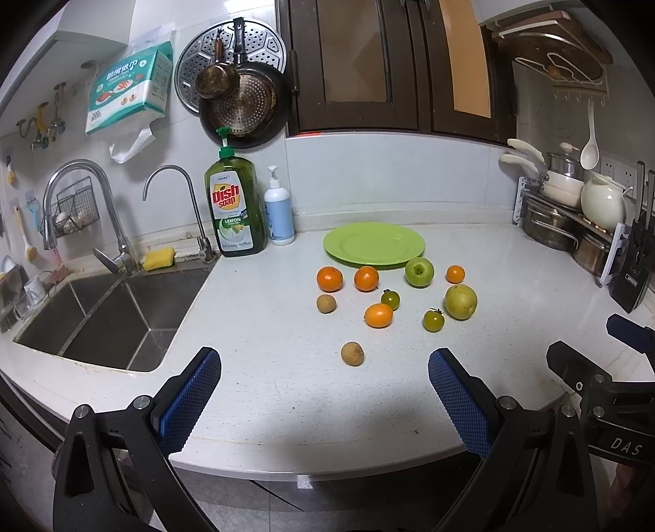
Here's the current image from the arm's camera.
In this image, the depth of the small orange at <455, 273> is roughly 39.7 cm.
From the lens, the green apple at <418, 271> is about 39.0 cm away.
The depth of the small pump bottle at <278, 215> is 54.9 cm.
Along the camera's viewing axis, the dish soap bottle at <233, 209> is 49.6 cm out.
The pear at <461, 302> has a depth from the camera of 31.0 cm.
The white counter at <266, 327> sits 34.9 cm from the camera.
